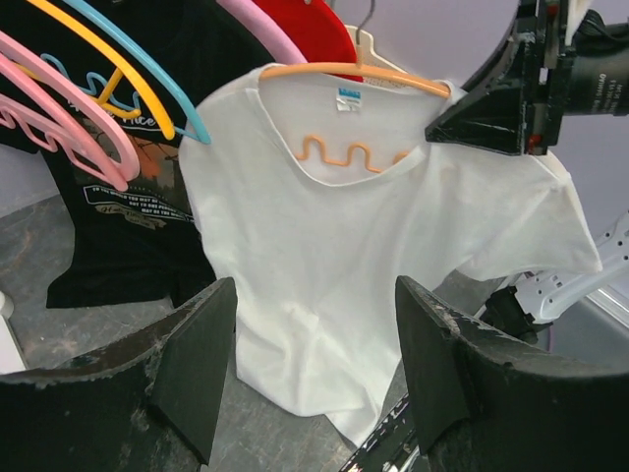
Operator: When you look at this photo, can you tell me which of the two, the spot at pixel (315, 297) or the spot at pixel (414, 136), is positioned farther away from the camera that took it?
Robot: The spot at pixel (315, 297) is the more distant one.
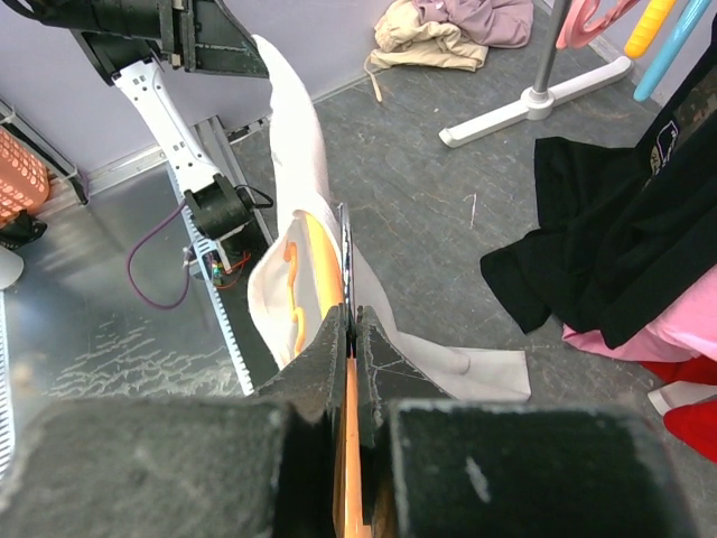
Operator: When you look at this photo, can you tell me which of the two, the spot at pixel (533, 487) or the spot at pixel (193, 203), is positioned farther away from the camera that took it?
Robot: The spot at pixel (193, 203) is the more distant one.
